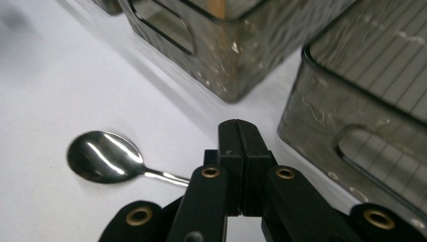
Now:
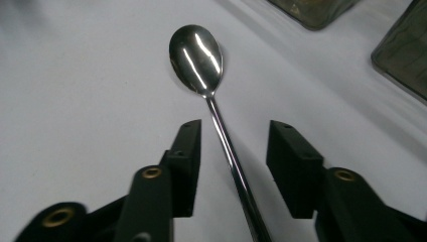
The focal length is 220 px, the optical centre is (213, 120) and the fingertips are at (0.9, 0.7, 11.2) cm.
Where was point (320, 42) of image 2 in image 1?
[237, 115]
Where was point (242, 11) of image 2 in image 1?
[168, 85]
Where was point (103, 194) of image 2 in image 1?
out of view
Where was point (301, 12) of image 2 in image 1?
[219, 86]
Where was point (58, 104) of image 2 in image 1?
out of view
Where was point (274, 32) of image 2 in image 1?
[196, 106]
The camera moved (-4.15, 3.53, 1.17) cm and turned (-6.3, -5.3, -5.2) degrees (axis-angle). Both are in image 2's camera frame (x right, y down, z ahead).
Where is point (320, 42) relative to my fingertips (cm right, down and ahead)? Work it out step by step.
In image 1: (237, 115)
Lens distortion: small
With the camera's turn undone = (237, 115) rotated by (6.3, 5.3, 5.2) degrees = (260, 94)
Disparity in x = 260 - 320 = -60 px
Pixels from centre = 260 - 213 = 47 px
Depth = (focal length × move right - pixels from centre × move ahead) / disparity = (220 × (-4.15) - 47 × 1.17) / (-60) = (-913 - 54.99) / (-60) = -967.99 / (-60) = 16.1 cm
Right of the camera = (x - centre x) × depth / focal length = (320 - 213) × 16.1 / 220 = 7.8 cm
Down from the camera = (y - centre y) × depth / focal length = (42 - 120) × 16.1 / 220 = -5.7 cm
Offset = (right, down, depth) - fingertips = (7.8, -5.7, 16.1) - (0.9, 0.7, 11.2) = (6.9, -6.4, 4.9) cm
Would the fingertips close on that exact spot? no
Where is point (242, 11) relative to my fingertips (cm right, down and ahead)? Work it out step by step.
In image 1: (168, 85)
Lens distortion: small
With the camera's turn undone = (168, 85) rotated by (6.3, 5.3, 5.2) degrees = (192, 57)
Disparity in x = 192 - 242 = -50 px
Pixels from centre = 192 - 213 = -21 px
Depth = (focal length × move right - pixels from centre × move ahead) / disparity = (220 × (-4.15) - (-21) × 1.17) / (-50) = (-913 - (-24.57)) / (-50) = -888.43 / (-50) = 17.8 cm
Right of the camera = (x - centre x) × depth / focal length = (242 - 213) × 17.8 / 220 = 2.3 cm
Down from the camera = (y - centre y) × depth / focal length = (11 - 120) × 17.8 / 220 = -8.8 cm
Offset = (right, down, depth) - fingertips = (2.3, -8.8, 17.8) - (0.9, 0.7, 11.2) = (1.4, -9.5, 6.6) cm
Would the fingertips close on that exact spot? no
